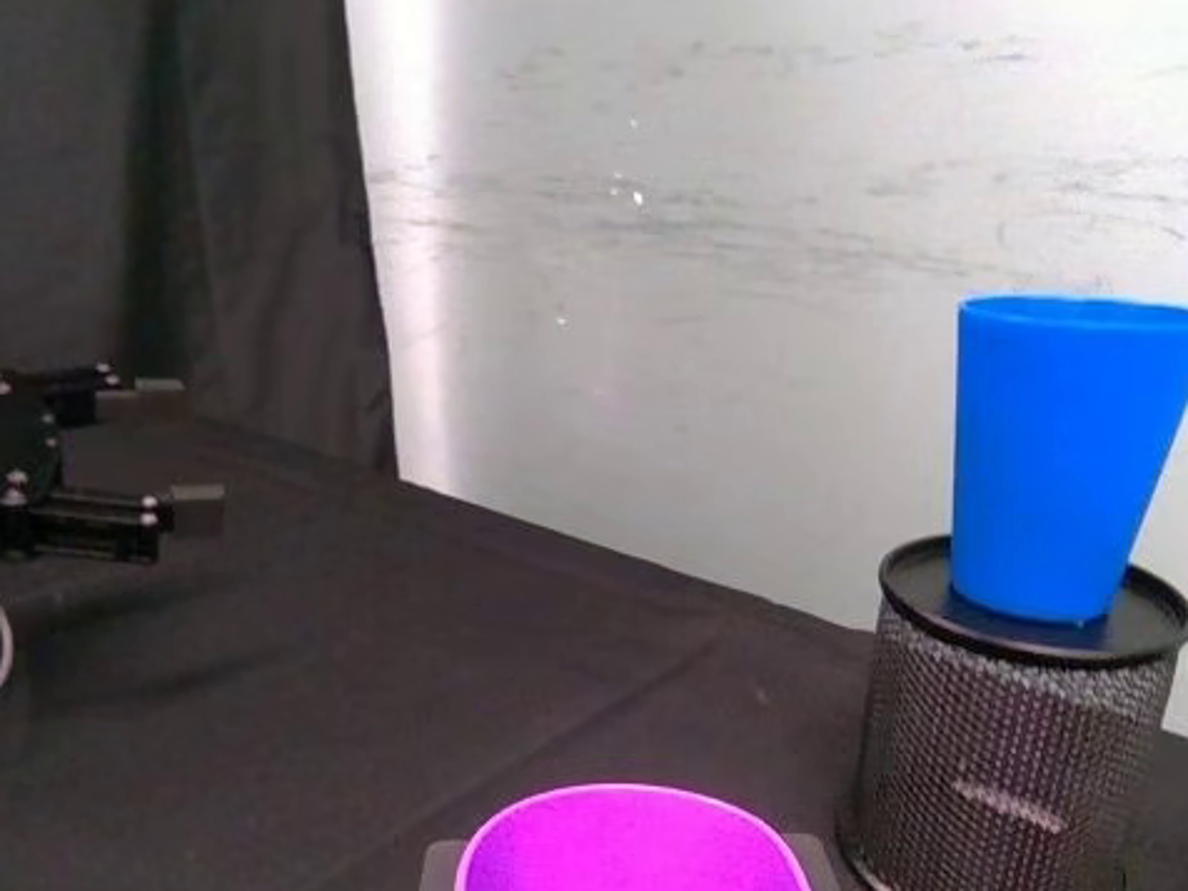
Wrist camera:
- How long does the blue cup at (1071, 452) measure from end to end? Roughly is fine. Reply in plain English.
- Around 9 centimeters long.
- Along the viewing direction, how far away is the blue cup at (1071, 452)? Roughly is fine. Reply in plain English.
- I'd say 25 centimeters.
